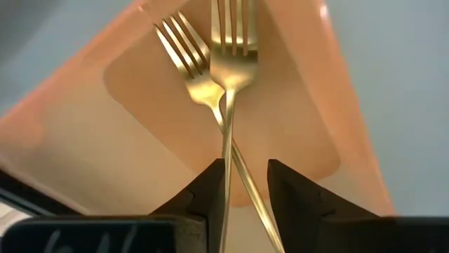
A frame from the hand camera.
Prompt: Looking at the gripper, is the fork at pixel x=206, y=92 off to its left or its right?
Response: Looks like left.

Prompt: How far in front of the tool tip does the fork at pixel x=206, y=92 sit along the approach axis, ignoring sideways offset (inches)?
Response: 1.3 inches more.

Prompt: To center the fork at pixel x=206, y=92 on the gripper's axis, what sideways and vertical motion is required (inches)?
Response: You'd move 0.8 inches to the left and 1.2 inches up.

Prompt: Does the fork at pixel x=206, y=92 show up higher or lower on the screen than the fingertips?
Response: The fork at pixel x=206, y=92 is higher in the frame.

